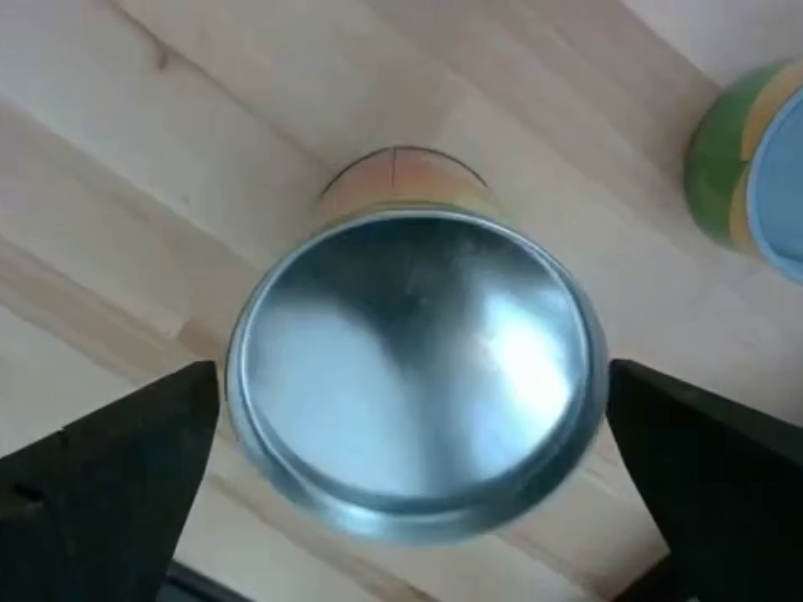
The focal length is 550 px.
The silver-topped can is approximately 0.063 meters in width.
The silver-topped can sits 0.099 meters from the camera.
